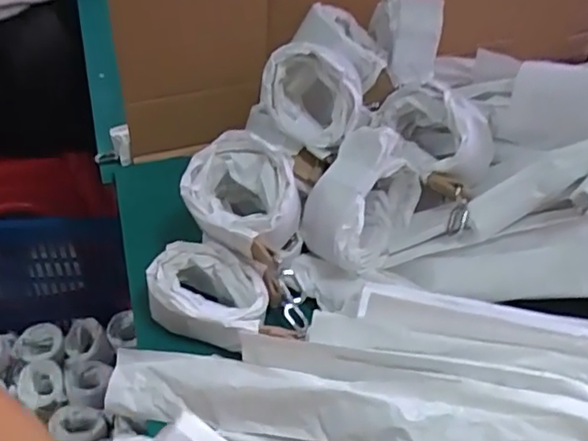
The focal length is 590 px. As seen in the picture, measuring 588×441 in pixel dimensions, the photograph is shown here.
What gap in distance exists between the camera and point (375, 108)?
61.1cm

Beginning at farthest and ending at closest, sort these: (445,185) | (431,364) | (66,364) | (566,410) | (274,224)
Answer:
(66,364), (445,185), (274,224), (431,364), (566,410)

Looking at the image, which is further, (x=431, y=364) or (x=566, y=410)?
(x=431, y=364)

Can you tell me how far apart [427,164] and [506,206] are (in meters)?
0.074

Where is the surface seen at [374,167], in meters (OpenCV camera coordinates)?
(0.064, -0.043, 0.514)

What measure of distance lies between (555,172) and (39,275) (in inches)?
38.10

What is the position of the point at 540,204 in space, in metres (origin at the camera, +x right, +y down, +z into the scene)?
(0.194, -0.011, 0.509)

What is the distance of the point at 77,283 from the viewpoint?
116.7cm

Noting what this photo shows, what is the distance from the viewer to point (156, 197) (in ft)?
2.217

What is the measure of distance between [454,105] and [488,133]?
1.77 inches

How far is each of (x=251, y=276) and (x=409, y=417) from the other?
17.4 centimetres

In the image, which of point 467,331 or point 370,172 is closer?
point 467,331

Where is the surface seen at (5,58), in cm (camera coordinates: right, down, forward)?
(-52.7, -29.6, 103.2)

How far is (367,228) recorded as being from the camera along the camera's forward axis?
0.570 m

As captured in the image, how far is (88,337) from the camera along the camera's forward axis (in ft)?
3.967

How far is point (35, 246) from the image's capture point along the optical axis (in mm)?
1063

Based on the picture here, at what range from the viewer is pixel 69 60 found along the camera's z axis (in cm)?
104.8

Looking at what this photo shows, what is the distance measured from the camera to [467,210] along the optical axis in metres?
0.530

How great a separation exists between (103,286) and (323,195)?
0.786m

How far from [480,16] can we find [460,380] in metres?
0.490

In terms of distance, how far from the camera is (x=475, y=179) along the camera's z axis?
1.823 feet

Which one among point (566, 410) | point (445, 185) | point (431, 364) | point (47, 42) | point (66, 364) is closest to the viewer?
point (566, 410)

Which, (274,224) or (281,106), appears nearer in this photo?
(274,224)
